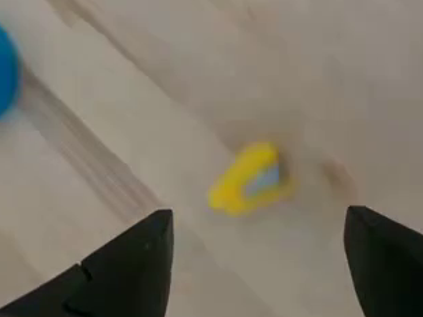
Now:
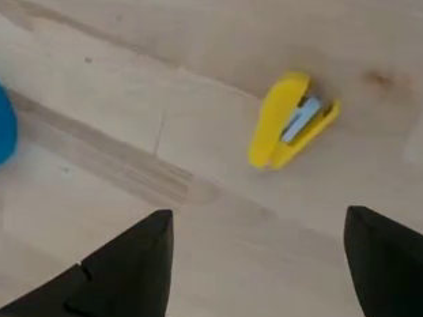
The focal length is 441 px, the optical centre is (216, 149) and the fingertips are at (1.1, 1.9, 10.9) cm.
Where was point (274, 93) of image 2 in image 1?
[246, 152]
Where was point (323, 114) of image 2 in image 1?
[279, 185]
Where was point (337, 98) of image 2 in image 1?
[294, 177]
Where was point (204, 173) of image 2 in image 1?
[166, 198]
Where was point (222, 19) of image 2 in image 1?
[226, 79]
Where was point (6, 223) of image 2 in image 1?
out of view
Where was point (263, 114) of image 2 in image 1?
[231, 167]
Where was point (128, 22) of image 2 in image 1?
[148, 49]
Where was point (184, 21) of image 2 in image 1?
[195, 68]
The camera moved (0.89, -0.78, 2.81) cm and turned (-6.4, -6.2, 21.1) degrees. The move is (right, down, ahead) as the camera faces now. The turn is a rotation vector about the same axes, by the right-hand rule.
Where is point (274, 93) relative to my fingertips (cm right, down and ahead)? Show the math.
In image 1: (246, 152)
Lens distortion: small, but the parallax is too slight for a reliable depth
Depth ≈ 16.6 cm
Right of the camera = (x - centre x) × depth / focal length = (274 - 216) × 16.6 / 441 = 2.2 cm
Down from the camera = (y - centre y) × depth / focal length = (93 - 149) × 16.6 / 441 = -2.1 cm
Offset = (right, down, depth) - fingertips = (2.2, -2.1, 16.6) - (1.1, 1.9, 10.9) = (1.1, -4.0, 5.7) cm
Is that point where the fingertips would close? no
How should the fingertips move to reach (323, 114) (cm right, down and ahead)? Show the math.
In image 1: (279, 185)
Lens distortion: small
With the camera's turn undone = (279, 185) rotated by (6.4, 6.2, -21.1) degrees = (328, 102)
Disparity in y = 102 - 114 = -12 px
Pixels from centre = 102 - 149 = -47 px
Depth = (focal length × move down - pixels from centre × move ahead) / disparity = (441 × (-0.78) - (-47) × 2.81) / (-12) = (-343.98 - (-132.07)) / (-12) = -211.91 / (-12) = 17.7 cm
Right of the camera = (x - centre x) × depth / focal length = (323 - 216) × 17.7 / 441 = 4.3 cm
Down from the camera = (y - centre y) × depth / focal length = (114 - 149) × 17.7 / 441 = -1.4 cm
Offset = (right, down, depth) - fingertips = (4.3, -1.4, 17.7) - (1.1, 1.9, 10.9) = (3.2, -3.3, 6.8) cm
Is that point where the fingertips would close? no
